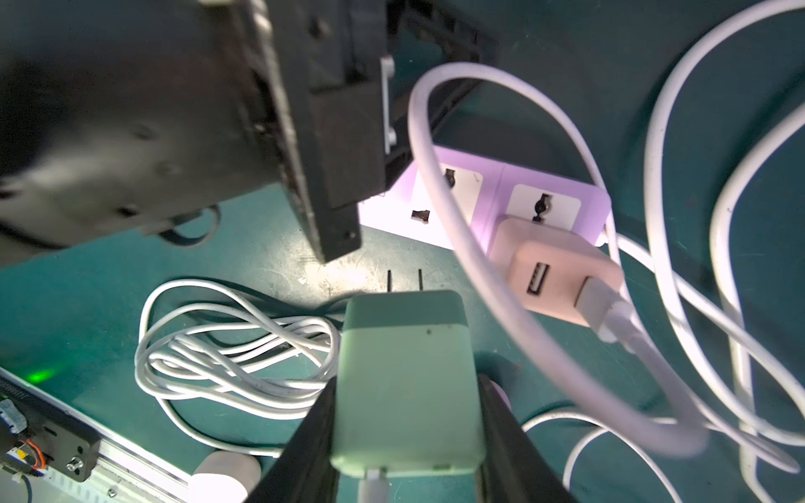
The purple power strip seen at (496,189) and the mint-green square adapter seen at (409,426): which is further from the camera? -> The purple power strip.
